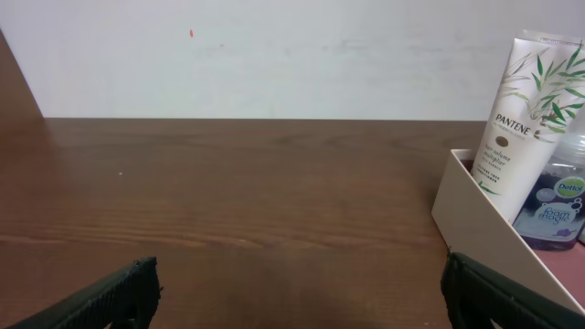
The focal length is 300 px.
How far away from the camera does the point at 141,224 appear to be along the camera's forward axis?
355mm

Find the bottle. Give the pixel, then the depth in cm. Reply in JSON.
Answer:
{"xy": [556, 206], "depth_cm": 28.3}

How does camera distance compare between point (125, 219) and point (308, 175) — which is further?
point (308, 175)

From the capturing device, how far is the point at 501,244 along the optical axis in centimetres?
22.4

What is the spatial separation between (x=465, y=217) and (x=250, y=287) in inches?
8.43

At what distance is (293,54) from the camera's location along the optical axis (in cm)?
55.0

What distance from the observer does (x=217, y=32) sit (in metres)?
0.534

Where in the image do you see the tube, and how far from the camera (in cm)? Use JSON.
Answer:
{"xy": [526, 110], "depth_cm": 23.5}

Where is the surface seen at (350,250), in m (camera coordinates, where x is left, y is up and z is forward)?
(-0.060, -0.092, 0.320)

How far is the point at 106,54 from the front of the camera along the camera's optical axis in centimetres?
56.0

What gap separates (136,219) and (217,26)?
36.0cm

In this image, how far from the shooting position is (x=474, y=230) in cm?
26.2

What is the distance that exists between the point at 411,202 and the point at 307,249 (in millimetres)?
160

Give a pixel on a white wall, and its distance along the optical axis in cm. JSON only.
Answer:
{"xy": [275, 55], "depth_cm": 55.2}

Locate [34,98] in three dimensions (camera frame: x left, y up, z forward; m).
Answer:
(0.544, 0.140, 0.612)

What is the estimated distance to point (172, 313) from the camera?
10.22 inches

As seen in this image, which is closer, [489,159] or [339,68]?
[489,159]

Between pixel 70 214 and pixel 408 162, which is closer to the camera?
pixel 70 214

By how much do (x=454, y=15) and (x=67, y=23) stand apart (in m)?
0.689

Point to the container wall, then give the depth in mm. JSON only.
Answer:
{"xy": [484, 233], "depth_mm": 247}

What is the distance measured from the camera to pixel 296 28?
52.6cm
